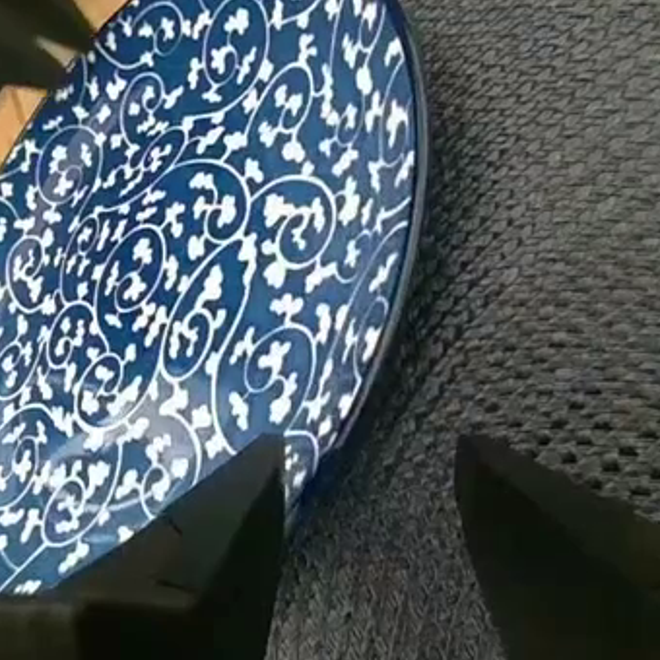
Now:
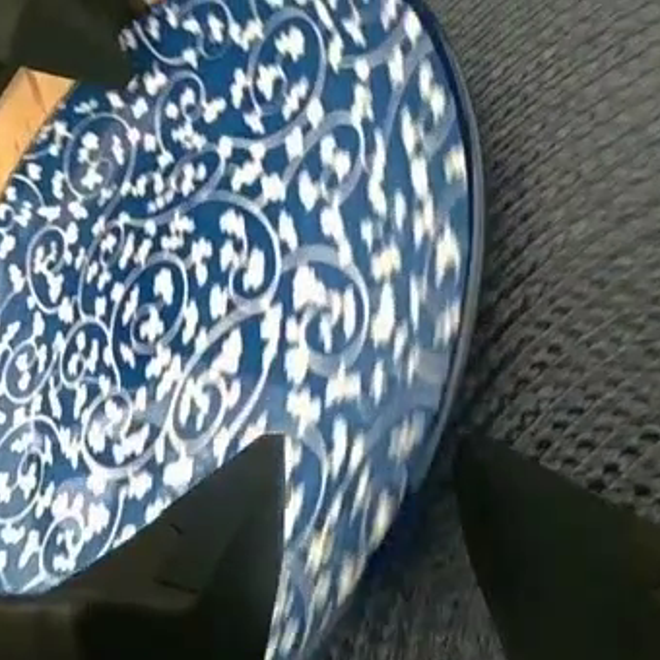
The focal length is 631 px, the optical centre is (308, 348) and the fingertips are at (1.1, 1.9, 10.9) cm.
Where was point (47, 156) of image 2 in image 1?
[18, 173]
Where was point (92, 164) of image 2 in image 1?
[62, 173]
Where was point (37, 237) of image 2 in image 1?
[14, 249]
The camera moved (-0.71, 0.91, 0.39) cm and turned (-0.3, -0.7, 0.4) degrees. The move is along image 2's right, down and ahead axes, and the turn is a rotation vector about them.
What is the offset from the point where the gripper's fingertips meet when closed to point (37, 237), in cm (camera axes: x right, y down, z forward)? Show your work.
Same point in image 1: (14, 249)
Lens distortion: small
With the camera's turn undone = (14, 249) rotated by (0.3, 0.7, -0.4) degrees = (22, 248)
Parallax in x = 22 - 37 = -15 px
Pixels from centre = 22 - 308 = -286 px
Depth = (focal length * move right - pixels from centre * move ahead) / parallax = (631 * (-0.71) - (-286) * 0.39) / (-15) = (-448.01 - (-111.54)) / (-15) = -336.47 / (-15) = 22.4 cm
Right of the camera = (x - centre x) * depth / focal length = (37 - 308) * 22.4 / 631 = -9.6 cm
Down from the camera = (y - centre y) * depth / focal length = (237 - 348) * 22.4 / 631 = -3.9 cm
From the fingertips = (right, down, depth) - fingertips = (-9.6, -3.9, 22.4) - (1.1, 1.9, 10.9) = (-10.7, -5.8, 11.5) cm
Is that point where the fingertips would close? no
